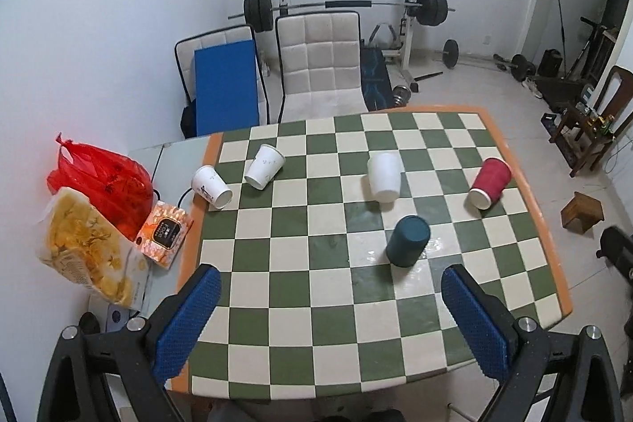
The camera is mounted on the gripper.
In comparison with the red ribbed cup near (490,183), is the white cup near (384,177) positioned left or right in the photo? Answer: Left
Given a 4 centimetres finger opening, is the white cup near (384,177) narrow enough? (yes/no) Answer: No
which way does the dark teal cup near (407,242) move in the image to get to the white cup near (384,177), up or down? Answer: Up
